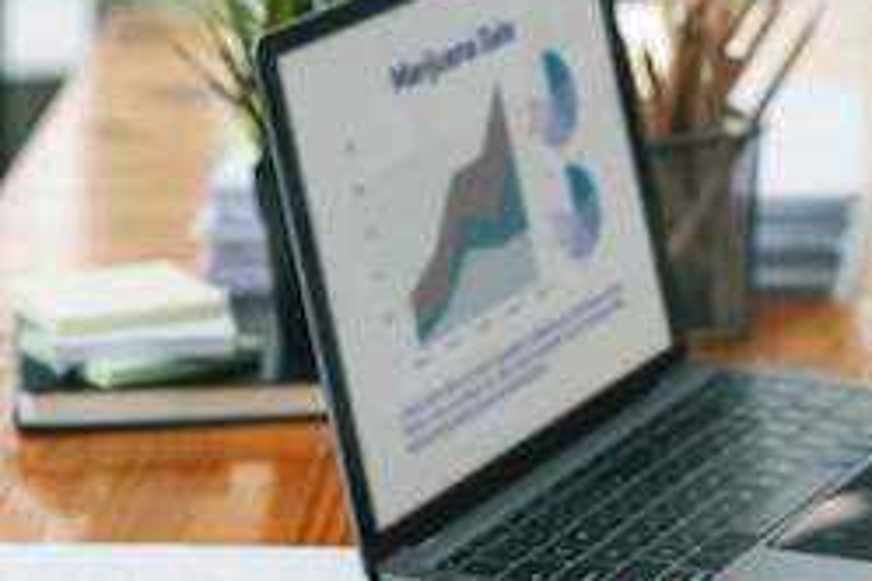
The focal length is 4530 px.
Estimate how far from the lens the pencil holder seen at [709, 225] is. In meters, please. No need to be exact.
1.99 meters
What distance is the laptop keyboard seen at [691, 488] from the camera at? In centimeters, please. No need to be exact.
177 centimeters
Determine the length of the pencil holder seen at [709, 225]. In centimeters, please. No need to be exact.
9 centimeters
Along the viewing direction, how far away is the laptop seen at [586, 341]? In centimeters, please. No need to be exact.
182 centimeters
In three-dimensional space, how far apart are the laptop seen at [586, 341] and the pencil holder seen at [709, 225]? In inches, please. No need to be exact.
7 inches
